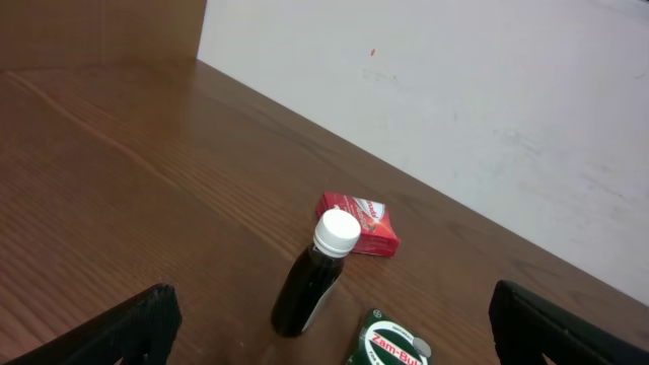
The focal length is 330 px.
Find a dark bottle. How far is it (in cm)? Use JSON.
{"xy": [316, 270], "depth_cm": 22.9}
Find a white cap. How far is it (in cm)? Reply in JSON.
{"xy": [337, 234], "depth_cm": 21.7}
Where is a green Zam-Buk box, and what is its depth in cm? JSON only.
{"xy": [388, 346], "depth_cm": 26.3}
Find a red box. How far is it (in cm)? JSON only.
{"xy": [377, 242], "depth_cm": 37.7}
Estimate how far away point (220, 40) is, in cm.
68.8
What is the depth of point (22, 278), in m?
0.229
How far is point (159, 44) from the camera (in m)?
0.619
